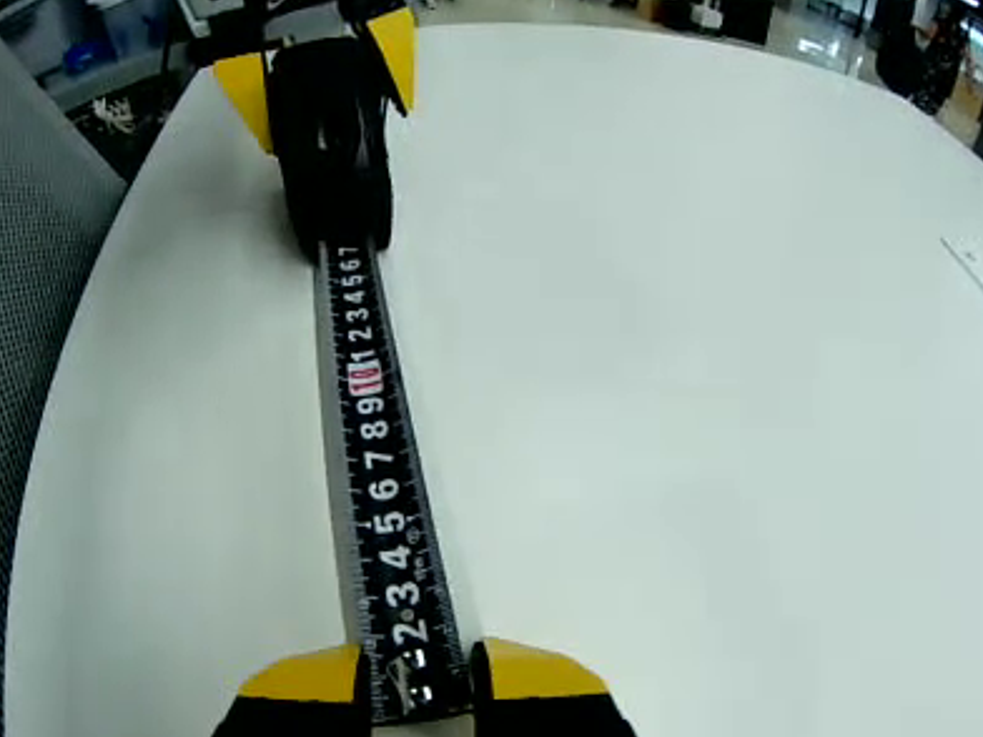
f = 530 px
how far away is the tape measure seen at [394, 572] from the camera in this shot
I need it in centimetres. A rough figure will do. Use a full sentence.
Seen from the camera, the tape measure seen at [394, 572] lies at a depth of 13 centimetres.
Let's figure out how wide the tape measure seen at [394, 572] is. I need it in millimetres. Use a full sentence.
The true width of the tape measure seen at [394, 572] is 25 millimetres.
